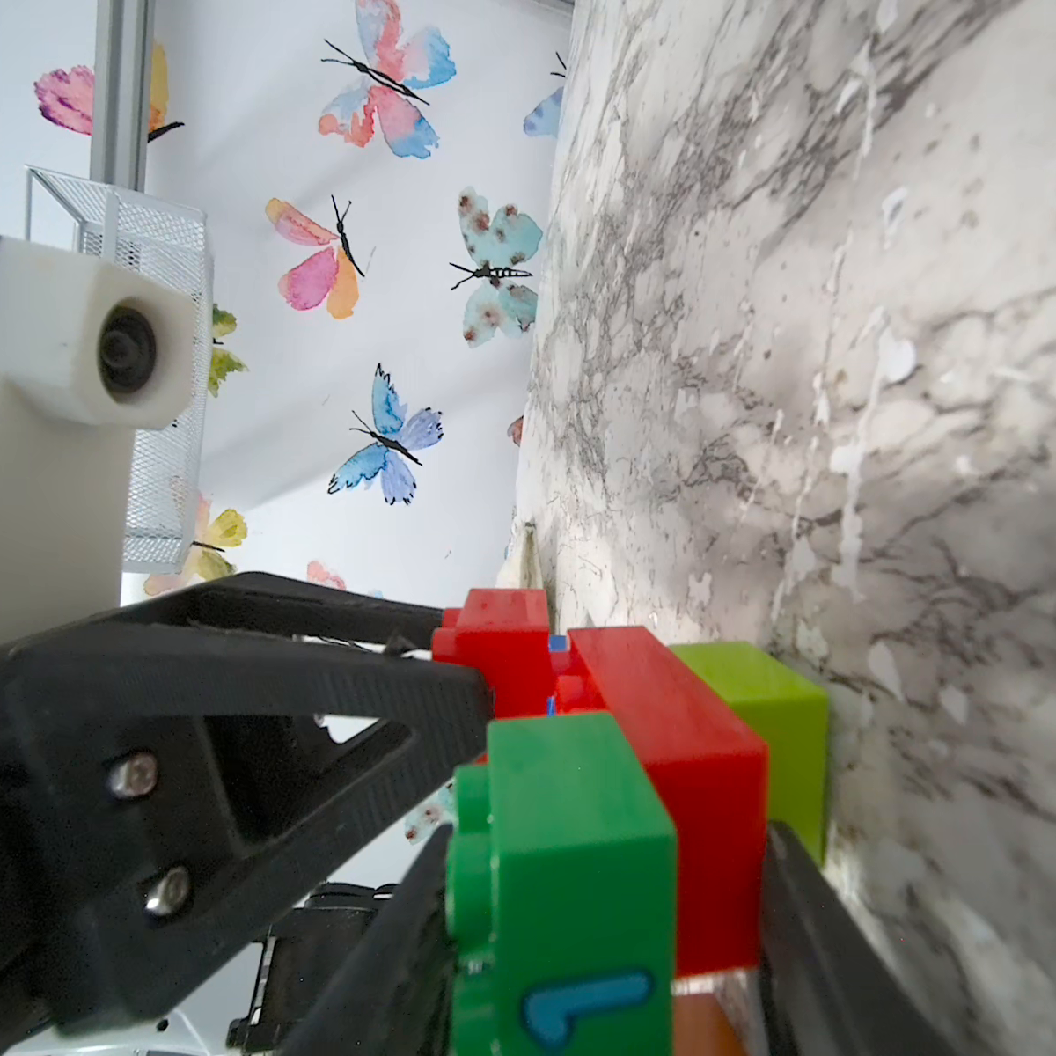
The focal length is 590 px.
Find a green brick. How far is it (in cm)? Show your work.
Pixel: (561, 855)
Endpoints: (448, 884), (675, 884)
Span in pixels = 675 − 448 = 227 px
Actual span ≈ 2.5 cm
Depth = focal length × actual span ÷ span in pixels = 590 × 2.5 ÷ 227 = 6.5 cm
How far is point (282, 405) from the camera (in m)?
0.63
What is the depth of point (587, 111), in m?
0.42
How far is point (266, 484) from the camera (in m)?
0.64
